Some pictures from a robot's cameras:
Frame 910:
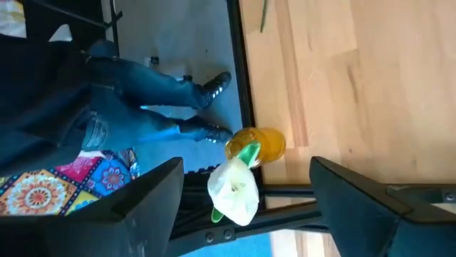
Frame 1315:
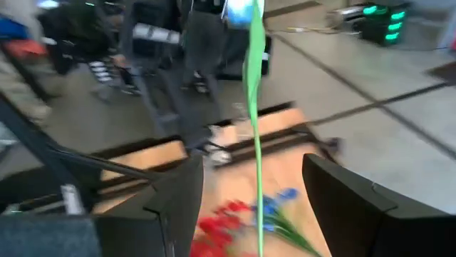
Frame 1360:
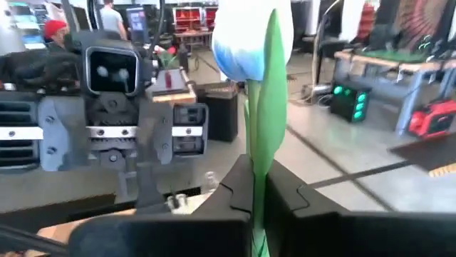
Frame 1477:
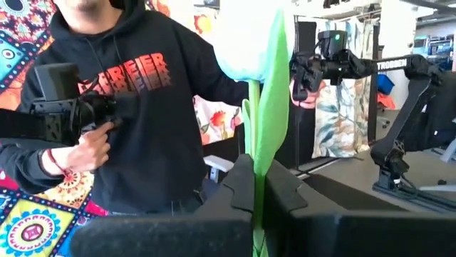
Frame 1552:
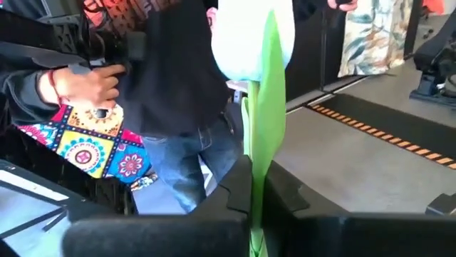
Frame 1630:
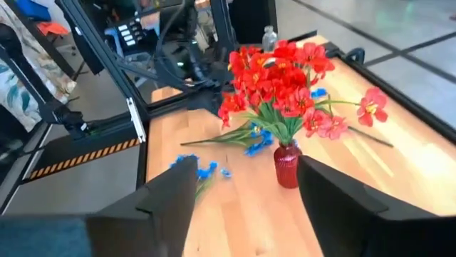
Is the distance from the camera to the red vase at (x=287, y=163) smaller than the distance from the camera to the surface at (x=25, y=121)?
Yes.
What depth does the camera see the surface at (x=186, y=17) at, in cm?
~48.0 centimetres.
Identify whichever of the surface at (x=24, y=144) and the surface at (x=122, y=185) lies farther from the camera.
The surface at (x=24, y=144).
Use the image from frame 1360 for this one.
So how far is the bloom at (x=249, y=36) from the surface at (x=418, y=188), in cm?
~246.6 centimetres.
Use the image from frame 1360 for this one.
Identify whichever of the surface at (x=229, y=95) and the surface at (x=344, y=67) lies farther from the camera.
The surface at (x=344, y=67).
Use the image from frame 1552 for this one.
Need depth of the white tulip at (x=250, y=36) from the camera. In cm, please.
~8.2 centimetres.
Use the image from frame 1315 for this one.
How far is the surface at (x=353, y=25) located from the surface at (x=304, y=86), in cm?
~152.6 centimetres.
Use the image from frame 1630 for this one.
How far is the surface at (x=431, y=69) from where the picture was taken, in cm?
~177.1 centimetres.
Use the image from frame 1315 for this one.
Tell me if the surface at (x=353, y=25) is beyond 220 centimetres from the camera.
Yes.
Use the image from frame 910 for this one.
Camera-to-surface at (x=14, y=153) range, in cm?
~58.6 centimetres.
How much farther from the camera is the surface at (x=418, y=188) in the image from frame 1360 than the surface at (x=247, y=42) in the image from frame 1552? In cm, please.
181.4 centimetres.
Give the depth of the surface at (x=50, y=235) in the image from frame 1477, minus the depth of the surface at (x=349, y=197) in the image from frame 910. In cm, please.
113.7 centimetres.
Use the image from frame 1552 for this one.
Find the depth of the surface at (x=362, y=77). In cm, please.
~294.0 centimetres.
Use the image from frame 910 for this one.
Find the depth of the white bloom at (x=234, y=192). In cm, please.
~14.7 centimetres.
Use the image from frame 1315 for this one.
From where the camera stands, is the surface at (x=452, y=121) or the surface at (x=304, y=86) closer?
The surface at (x=452, y=121).
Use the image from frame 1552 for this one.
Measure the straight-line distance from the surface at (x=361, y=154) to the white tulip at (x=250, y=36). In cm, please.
~200.7 centimetres.
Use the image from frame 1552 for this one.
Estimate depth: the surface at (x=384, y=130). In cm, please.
~196.1 centimetres.
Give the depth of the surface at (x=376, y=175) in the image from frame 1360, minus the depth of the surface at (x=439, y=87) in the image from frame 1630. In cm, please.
44.1 centimetres.
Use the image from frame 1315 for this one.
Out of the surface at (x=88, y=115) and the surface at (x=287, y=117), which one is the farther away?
The surface at (x=88, y=115).
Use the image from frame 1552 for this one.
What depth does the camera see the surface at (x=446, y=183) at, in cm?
~143.9 centimetres.
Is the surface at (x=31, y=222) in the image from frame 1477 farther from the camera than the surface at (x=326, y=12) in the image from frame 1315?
No.
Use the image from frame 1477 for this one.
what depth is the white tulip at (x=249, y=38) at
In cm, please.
~8.4 centimetres.
